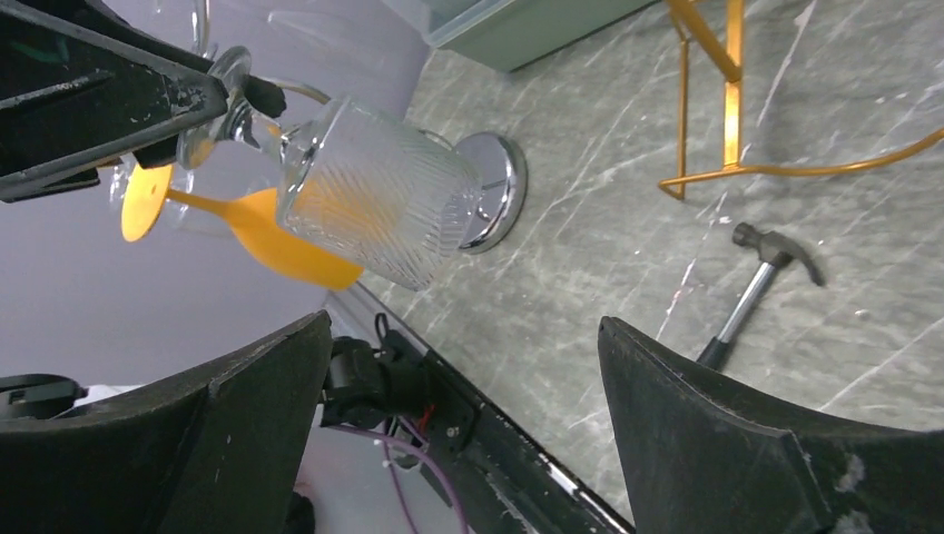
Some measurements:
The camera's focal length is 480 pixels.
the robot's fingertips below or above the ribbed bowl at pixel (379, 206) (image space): Below.
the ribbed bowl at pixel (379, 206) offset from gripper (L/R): Left: 3.8 cm.
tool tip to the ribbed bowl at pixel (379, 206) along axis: 6.9 cm.
